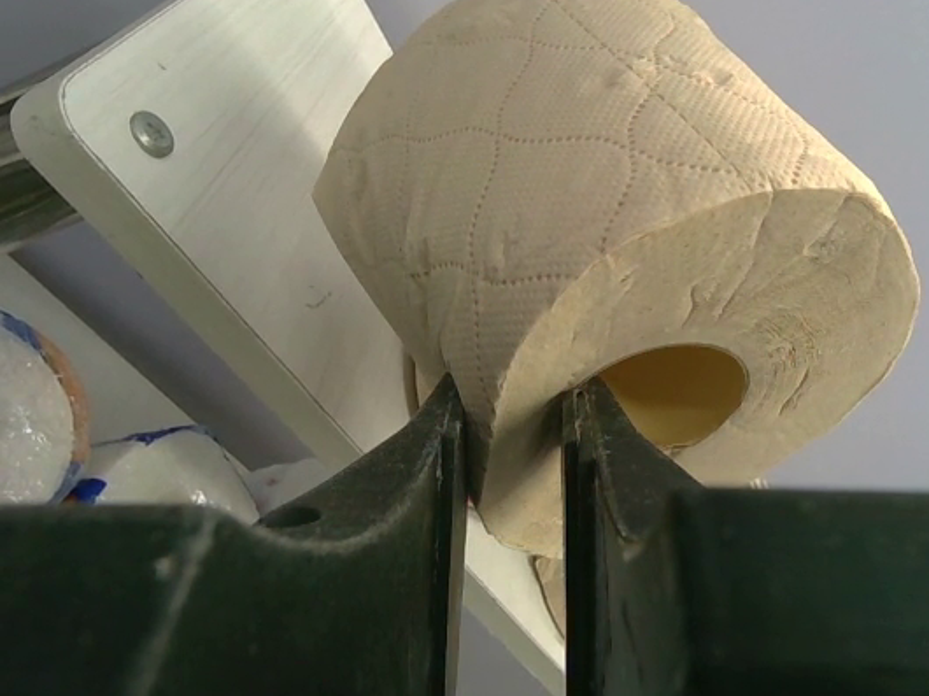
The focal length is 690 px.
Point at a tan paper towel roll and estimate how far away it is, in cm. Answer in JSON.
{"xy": [567, 193], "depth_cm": 11.1}
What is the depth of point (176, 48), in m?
0.19
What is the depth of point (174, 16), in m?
0.19
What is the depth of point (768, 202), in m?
0.11
